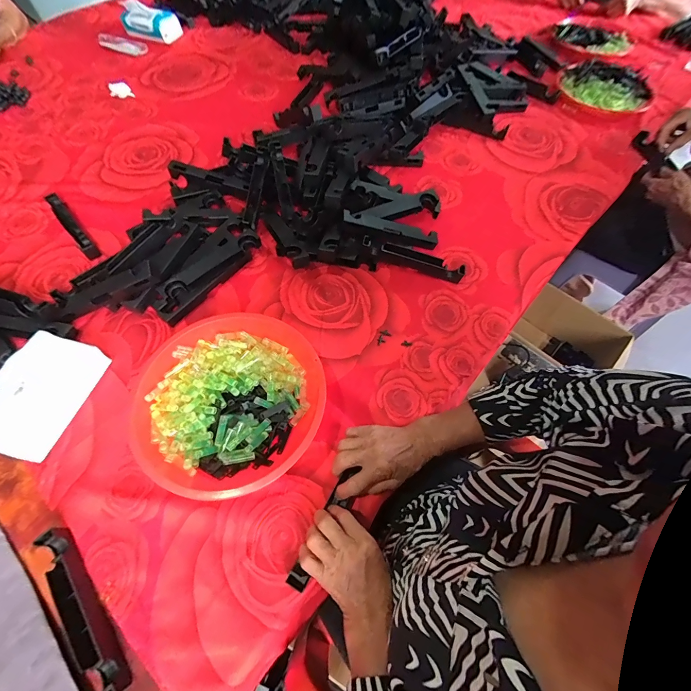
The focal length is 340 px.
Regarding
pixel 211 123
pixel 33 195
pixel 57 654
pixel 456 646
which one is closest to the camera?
pixel 456 646

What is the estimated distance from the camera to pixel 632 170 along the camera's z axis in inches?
33.18

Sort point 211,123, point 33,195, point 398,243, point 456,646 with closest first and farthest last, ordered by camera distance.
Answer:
point 456,646 < point 398,243 < point 33,195 < point 211,123

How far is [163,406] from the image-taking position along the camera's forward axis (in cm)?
46.2

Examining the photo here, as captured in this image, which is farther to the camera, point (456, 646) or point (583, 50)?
point (583, 50)

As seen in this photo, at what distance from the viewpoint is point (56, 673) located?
368 millimetres

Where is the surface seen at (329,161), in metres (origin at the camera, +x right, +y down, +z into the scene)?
(-0.034, -0.402, 0.751)

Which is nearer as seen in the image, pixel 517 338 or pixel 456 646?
pixel 456 646

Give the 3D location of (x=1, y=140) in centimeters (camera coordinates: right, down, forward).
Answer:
(-86.5, -51.5, 86.2)

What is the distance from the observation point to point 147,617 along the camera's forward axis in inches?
15.66

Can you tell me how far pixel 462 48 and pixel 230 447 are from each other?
4.066 feet

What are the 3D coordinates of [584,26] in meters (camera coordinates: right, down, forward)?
(0.717, -0.956, 1.028)

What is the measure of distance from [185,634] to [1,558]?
0.251 m

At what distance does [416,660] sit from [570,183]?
942 millimetres

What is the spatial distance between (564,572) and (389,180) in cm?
76.4

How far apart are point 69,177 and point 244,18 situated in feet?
2.950

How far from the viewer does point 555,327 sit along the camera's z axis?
3.701 ft

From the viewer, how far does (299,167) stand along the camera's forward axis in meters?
0.829

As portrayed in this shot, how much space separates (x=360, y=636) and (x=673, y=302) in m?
1.032

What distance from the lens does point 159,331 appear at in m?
0.585

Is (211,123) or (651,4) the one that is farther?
(651,4)

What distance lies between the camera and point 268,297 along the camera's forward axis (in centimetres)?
62.1

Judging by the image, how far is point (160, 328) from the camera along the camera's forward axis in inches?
23.16
